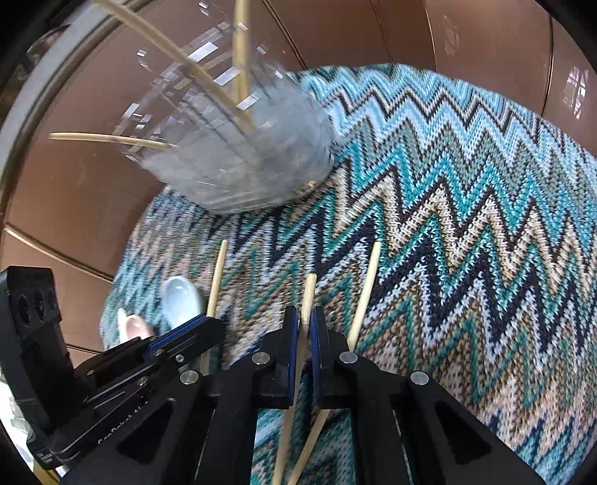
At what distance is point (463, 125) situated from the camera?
0.434 ft

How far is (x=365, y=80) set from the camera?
196 mm

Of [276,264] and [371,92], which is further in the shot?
[371,92]

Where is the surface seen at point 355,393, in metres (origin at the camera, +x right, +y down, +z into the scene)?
(0.016, 0.043, 0.061)

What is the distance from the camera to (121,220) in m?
0.277

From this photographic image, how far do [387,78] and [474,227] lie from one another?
190mm

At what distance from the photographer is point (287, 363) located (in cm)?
7.7

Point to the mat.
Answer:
(466, 224)

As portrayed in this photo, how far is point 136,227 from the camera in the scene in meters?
0.277

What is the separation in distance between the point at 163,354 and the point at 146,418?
81 mm

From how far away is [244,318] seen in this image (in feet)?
0.492

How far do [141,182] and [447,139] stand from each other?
0.379 meters

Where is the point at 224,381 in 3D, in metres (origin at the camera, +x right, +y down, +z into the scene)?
(-0.025, 0.040, 0.061)

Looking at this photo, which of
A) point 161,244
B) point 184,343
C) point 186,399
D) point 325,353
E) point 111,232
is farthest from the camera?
point 111,232

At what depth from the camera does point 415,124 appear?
151 mm

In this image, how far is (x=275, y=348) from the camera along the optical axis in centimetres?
8.4

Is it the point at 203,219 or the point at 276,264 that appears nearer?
the point at 276,264

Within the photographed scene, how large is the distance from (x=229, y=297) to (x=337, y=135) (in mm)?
160
